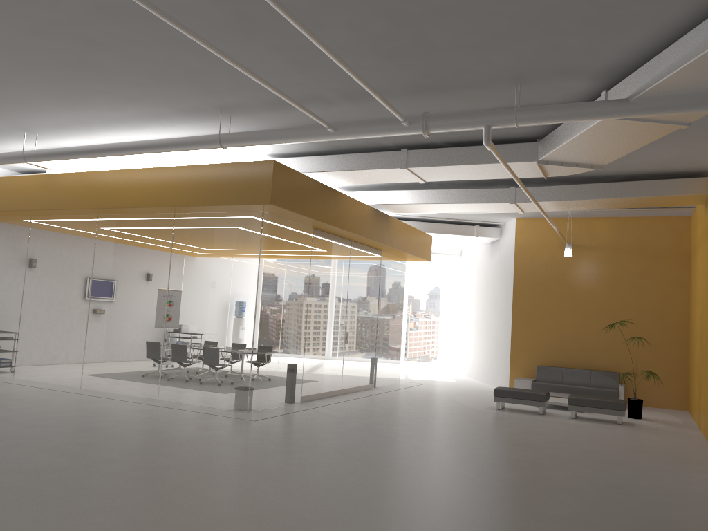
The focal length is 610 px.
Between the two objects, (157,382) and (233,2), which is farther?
(157,382)

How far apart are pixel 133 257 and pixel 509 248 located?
967 centimetres

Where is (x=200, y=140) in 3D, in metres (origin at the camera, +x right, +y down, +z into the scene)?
(-2.25, -1.83, 8.96)

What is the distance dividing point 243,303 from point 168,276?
1697 millimetres

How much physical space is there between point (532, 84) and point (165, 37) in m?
4.20

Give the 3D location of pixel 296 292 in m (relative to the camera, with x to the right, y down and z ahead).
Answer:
(-1.04, 0.50, 11.17)

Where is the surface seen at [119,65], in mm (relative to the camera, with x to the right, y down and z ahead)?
(-2856, -2436, 7461)

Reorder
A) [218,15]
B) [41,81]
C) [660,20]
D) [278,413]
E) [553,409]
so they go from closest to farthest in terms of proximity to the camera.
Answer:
1. [660,20]
2. [218,15]
3. [41,81]
4. [278,413]
5. [553,409]

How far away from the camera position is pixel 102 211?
1125cm

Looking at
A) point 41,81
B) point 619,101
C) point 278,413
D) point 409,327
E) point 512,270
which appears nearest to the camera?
point 619,101

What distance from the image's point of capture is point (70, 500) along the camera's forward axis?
4.98 meters

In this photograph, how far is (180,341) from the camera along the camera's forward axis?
34.7ft

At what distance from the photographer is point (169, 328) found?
1070 cm

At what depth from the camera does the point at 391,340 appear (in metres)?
15.5

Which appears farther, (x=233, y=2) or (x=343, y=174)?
(x=343, y=174)

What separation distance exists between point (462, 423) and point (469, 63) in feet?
19.5

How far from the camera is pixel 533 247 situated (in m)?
15.8

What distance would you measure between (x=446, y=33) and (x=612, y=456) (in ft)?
19.3

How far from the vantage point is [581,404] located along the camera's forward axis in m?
11.5

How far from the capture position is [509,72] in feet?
22.8

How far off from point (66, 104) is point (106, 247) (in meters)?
3.22

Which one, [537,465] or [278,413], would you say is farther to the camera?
[278,413]

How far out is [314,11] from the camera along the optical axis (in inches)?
230
